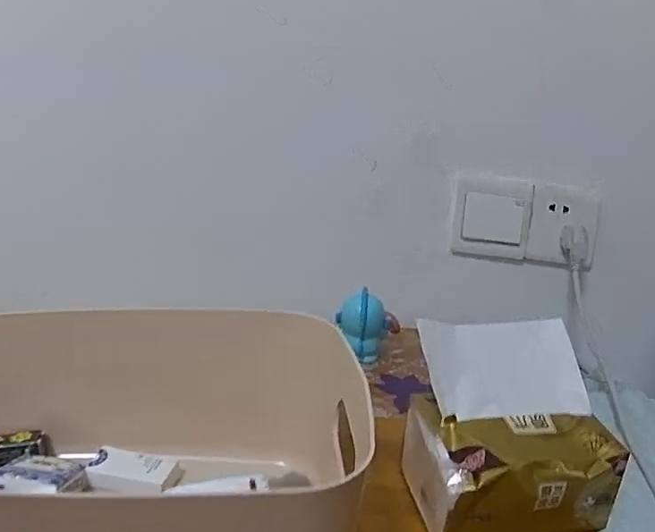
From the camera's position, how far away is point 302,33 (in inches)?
25.70

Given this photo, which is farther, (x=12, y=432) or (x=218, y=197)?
(x=218, y=197)

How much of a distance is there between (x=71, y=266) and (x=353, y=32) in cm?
39.6

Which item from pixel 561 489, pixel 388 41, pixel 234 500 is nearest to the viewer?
pixel 234 500

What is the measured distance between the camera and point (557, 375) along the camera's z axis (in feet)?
1.507

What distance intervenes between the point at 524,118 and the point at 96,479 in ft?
1.814

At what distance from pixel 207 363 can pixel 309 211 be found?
297 mm

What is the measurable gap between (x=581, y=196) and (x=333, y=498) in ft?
1.848

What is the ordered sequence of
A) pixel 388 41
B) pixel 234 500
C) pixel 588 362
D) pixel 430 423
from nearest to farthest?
pixel 234 500 → pixel 430 423 → pixel 388 41 → pixel 588 362

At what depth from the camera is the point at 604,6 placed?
65.5 cm

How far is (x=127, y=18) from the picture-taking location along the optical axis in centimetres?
63.5

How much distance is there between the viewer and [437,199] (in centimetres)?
71.2

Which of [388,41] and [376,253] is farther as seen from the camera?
[376,253]

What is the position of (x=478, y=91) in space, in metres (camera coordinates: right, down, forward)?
(0.161, -0.187, 0.679)

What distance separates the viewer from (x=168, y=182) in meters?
0.689

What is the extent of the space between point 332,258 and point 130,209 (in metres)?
0.222

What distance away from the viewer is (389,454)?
0.496 meters

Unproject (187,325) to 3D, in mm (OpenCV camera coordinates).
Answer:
(-93, 39, 438)

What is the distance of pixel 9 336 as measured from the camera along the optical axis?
0.423 metres

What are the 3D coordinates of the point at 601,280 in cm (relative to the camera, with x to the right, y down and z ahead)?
(32.6, 0.4, 74.8)

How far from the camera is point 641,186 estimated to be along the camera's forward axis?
2.351ft

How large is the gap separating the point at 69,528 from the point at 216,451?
0.712 feet

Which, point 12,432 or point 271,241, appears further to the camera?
point 271,241
